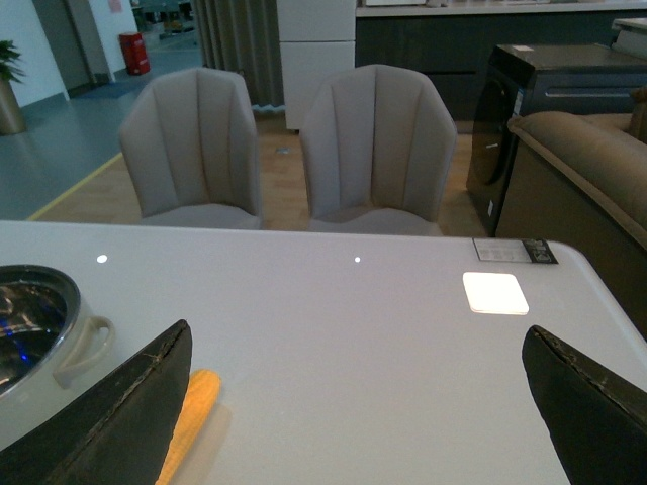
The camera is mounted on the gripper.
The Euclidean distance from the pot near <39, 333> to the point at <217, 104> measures 95.0 centimeters.
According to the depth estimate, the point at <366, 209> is 140.3 centimeters from the camera.
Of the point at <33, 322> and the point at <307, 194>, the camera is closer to the point at <33, 322>.
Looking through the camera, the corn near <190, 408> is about 42.4 centimeters away.
